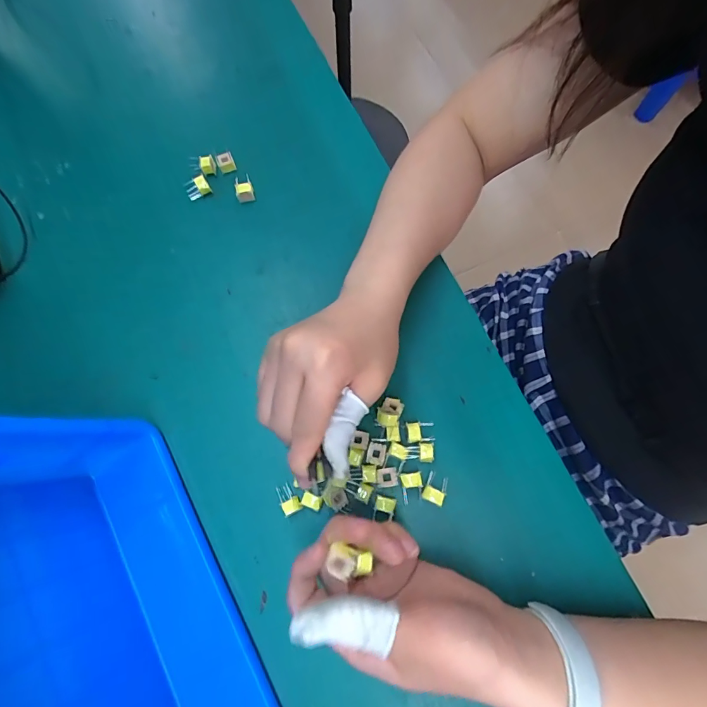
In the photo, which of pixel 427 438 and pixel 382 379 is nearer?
pixel 382 379

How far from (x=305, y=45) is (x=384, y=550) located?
3.157 ft

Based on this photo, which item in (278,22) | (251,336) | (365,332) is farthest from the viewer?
(278,22)

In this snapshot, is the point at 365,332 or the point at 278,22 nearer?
the point at 365,332

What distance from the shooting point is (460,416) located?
1.116 ft

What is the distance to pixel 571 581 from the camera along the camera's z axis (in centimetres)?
29.7

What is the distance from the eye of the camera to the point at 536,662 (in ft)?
0.701

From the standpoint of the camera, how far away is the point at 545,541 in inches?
12.30

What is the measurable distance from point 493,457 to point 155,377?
298mm

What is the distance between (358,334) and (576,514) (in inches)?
9.13

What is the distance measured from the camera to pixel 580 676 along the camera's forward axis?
21.7 cm

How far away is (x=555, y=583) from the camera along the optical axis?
297 mm

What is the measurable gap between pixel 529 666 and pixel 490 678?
0.025 m

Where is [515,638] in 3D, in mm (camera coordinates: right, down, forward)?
(87, 153, 218)

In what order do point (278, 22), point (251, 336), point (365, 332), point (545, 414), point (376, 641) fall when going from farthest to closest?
point (278, 22) > point (545, 414) > point (251, 336) > point (365, 332) > point (376, 641)

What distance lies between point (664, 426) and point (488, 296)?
234mm

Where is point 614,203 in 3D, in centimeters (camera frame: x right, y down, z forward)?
(86.2, -49.8, 134.1)

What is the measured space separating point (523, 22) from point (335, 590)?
9.045ft

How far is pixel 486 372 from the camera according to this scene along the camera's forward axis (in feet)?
1.154

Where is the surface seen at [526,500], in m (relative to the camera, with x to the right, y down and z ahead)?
(0.138, 0.117, 0.324)

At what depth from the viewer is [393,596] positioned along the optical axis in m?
0.245

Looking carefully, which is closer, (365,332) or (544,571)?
(365,332)

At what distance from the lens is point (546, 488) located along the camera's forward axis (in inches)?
12.82
